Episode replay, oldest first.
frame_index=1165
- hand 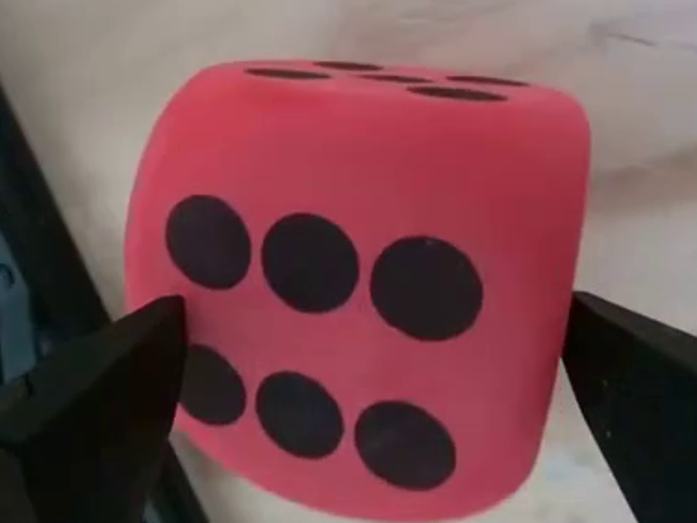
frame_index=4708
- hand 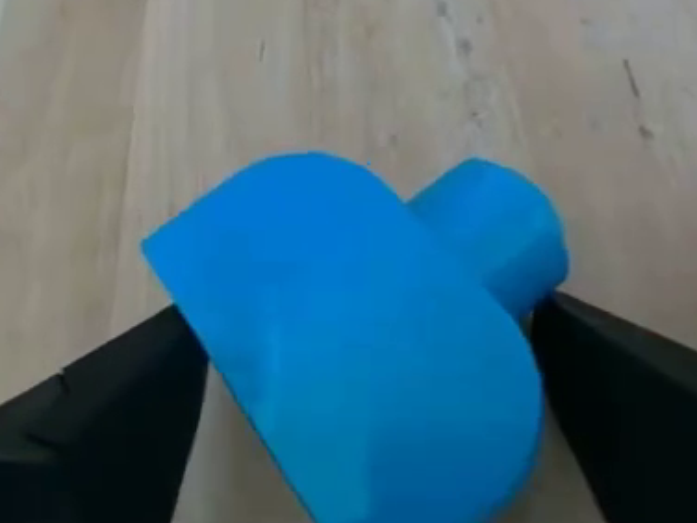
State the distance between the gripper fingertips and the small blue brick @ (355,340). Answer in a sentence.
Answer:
The Euclidean distance from the gripper fingertips to the small blue brick @ (355,340) is 3.5cm.
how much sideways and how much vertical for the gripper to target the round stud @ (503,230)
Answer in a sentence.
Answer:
Lining up the fingers on the round stud @ (503,230) means moving them 1.8cm to the right and 2.1cm up.
